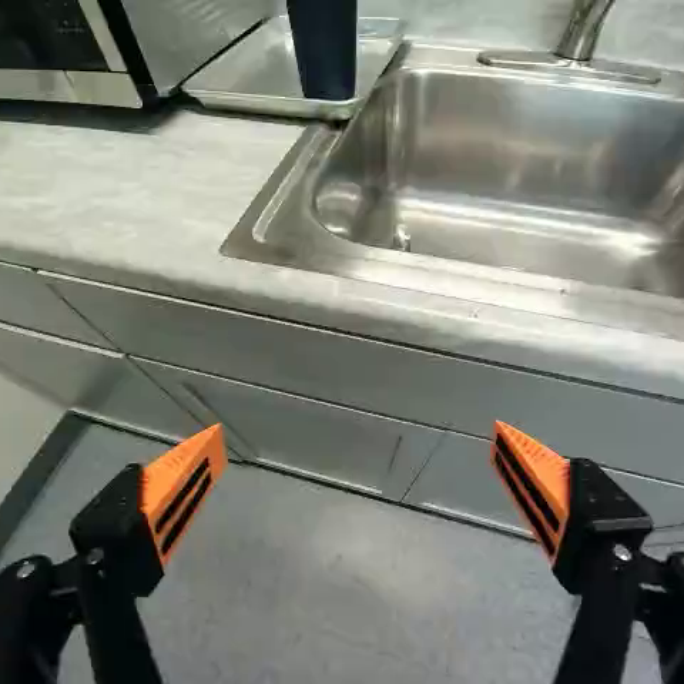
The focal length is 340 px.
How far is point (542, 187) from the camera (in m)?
0.585
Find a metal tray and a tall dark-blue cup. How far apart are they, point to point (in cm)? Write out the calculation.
Metal tray: pixel (254, 79), depth: about 49.4 cm
Tall dark-blue cup: pixel (324, 24), depth: about 36.9 cm
Offset across the image: about 12.1 cm
Depth offset = 49.4 - 36.9 = 12.5 cm
Straight-line distance = sqrt(offset across the image^2 + depth offset^2) = sqrt(12.1^2 + 12.5^2) = 17.4 cm
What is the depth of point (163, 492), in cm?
12.7
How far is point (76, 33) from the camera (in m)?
0.324
